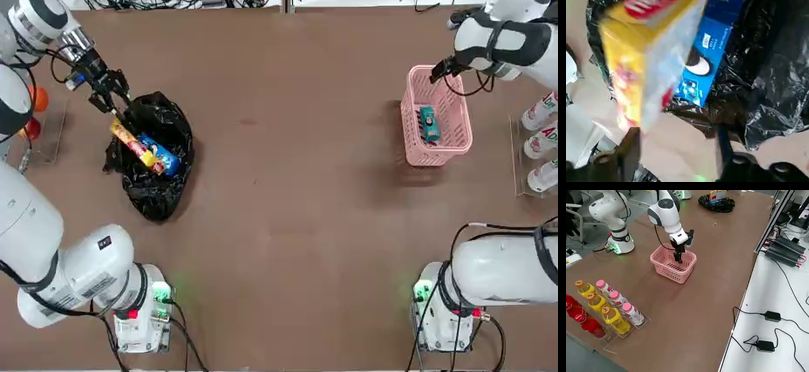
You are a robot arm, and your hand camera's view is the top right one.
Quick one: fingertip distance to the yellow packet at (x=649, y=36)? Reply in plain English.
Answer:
About 71mm.
